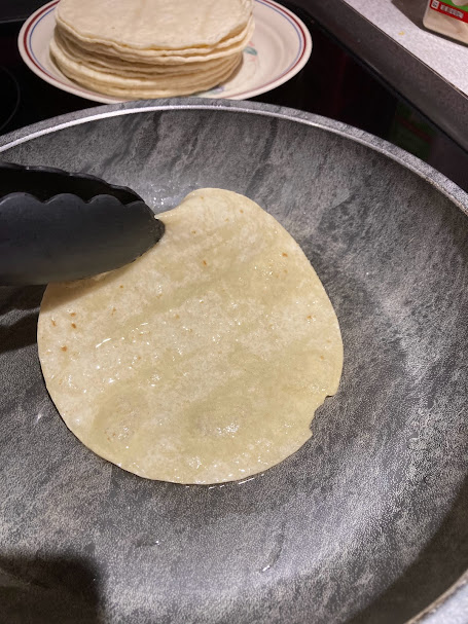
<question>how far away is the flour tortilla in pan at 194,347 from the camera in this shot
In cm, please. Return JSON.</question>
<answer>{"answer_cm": 39.5}</answer>
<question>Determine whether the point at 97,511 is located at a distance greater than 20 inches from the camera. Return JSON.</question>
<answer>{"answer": false}</answer>
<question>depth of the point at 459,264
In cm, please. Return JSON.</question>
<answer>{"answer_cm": 40.2}</answer>
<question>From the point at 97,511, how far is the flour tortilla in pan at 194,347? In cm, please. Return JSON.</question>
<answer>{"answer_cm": 9.3}</answer>
